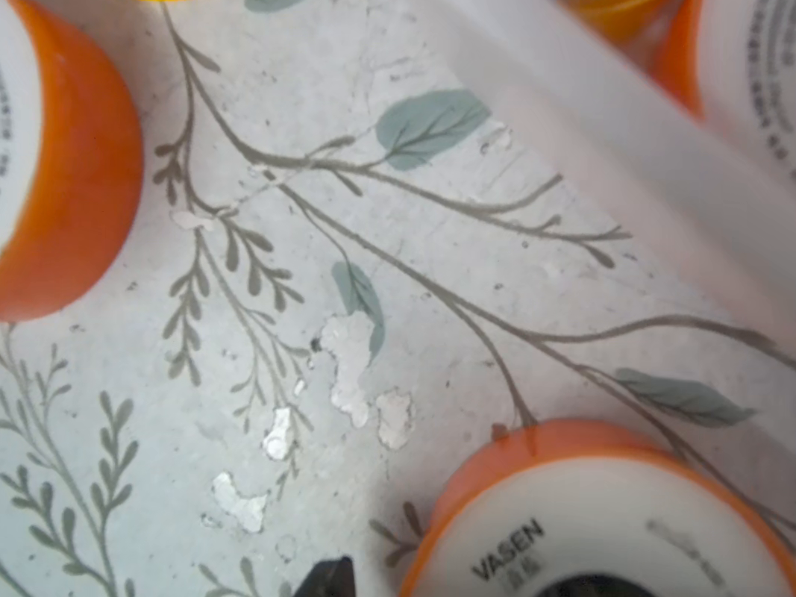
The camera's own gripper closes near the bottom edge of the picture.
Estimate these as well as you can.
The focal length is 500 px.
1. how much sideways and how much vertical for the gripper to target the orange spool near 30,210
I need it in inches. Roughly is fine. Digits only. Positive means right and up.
-3, 2
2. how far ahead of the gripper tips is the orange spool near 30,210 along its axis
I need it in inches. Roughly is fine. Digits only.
1
